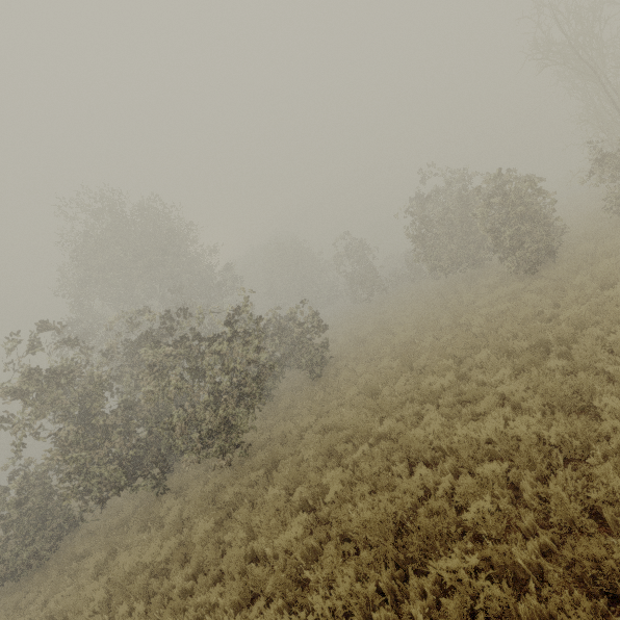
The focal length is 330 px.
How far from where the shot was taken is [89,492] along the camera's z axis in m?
11.7

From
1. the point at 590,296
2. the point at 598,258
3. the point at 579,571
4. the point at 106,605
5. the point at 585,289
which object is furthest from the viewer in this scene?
the point at 598,258

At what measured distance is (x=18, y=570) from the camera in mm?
12541

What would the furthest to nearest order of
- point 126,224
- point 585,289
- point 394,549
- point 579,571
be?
1. point 126,224
2. point 585,289
3. point 394,549
4. point 579,571

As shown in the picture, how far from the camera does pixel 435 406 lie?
882cm

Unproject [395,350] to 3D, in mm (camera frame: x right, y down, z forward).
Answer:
(3890, 1817, 14954)

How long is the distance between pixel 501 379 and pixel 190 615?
8245 millimetres

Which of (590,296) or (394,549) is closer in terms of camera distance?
(394,549)

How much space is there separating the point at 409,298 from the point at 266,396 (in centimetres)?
1391

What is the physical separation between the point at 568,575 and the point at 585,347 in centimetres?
504

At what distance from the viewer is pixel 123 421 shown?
40.0ft

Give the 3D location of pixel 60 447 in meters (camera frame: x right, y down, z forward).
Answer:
(-8.03, 4.46, 10.88)

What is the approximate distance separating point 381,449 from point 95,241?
22.9 metres

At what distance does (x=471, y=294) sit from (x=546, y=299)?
4597 millimetres

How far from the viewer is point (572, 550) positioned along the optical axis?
364 centimetres

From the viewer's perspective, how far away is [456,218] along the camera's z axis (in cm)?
1906

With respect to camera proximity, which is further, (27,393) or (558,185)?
(558,185)

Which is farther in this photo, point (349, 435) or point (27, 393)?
point (27, 393)

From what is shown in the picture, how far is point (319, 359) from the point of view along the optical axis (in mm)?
16305

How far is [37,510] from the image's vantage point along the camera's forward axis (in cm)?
1232

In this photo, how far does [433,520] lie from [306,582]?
8.78 ft
